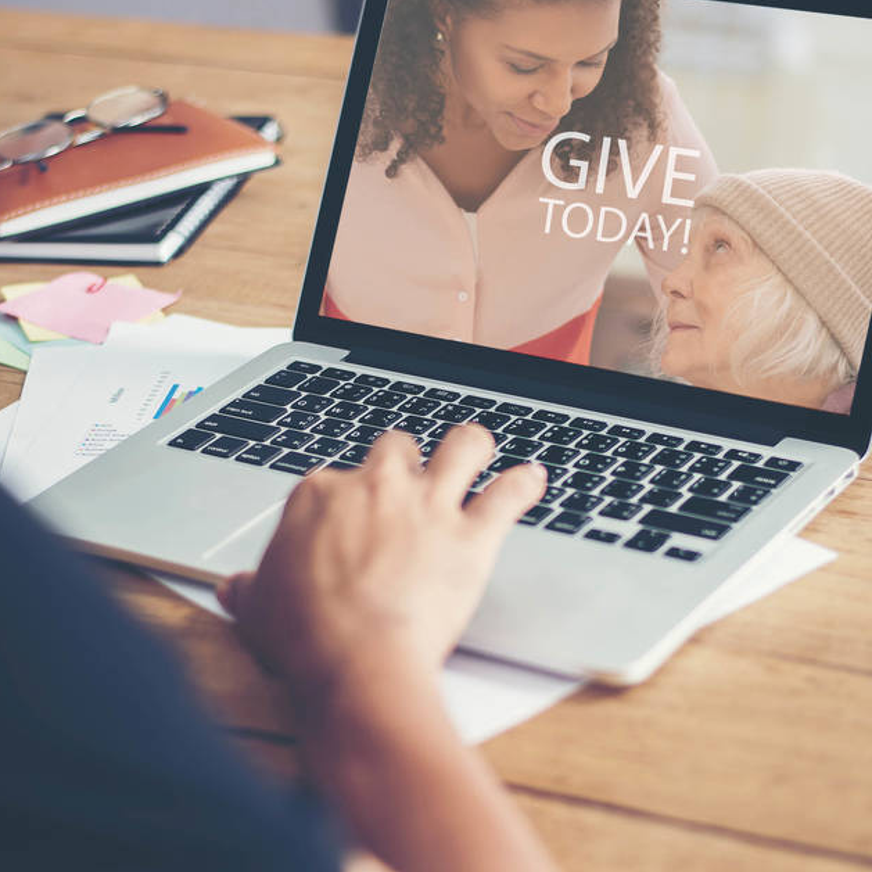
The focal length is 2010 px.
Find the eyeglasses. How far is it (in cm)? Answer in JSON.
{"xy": [64, 135], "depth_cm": 119.7}
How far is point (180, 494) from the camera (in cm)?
86.7
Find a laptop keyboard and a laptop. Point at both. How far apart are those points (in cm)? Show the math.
Laptop keyboard: at (567, 445), depth ≈ 87.8 cm
Laptop: at (578, 282), depth ≈ 92.6 cm
Offset across the image ≈ 7.5 cm
Depth offset = 92.6 − 87.8 = 4.8 cm
Straight-line distance = √(offset across the image² + depth offset²) = √(7.5² + 4.8²) = 8.9 cm
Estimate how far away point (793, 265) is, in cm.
89.6
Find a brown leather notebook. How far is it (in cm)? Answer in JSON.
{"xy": [97, 172], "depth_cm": 116.4}
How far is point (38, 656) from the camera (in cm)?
57.3
